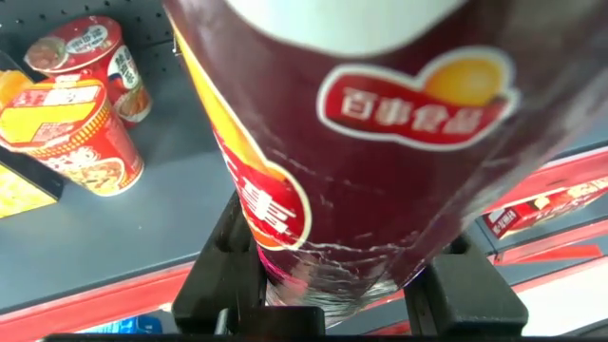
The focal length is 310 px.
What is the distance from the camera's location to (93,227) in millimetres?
336

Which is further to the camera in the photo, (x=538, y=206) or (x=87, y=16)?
(x=538, y=206)

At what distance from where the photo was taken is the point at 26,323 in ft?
0.957

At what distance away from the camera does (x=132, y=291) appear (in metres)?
0.302

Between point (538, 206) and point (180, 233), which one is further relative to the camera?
point (538, 206)

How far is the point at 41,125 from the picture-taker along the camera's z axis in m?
0.278

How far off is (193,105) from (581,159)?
47.7 cm

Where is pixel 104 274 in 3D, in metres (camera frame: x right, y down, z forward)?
(-0.196, 0.097, 0.306)

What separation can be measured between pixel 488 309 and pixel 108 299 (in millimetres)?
339

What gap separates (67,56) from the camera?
0.338 metres

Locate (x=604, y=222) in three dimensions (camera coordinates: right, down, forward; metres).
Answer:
(0.762, 0.116, 0.772)

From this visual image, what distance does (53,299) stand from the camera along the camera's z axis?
300mm

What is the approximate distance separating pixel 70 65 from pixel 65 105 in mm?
67

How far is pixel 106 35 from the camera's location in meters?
0.355

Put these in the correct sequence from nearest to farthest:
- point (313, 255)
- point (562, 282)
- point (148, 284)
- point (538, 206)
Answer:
point (313, 255)
point (148, 284)
point (538, 206)
point (562, 282)

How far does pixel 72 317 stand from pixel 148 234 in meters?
0.101

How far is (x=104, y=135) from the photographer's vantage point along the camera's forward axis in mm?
299
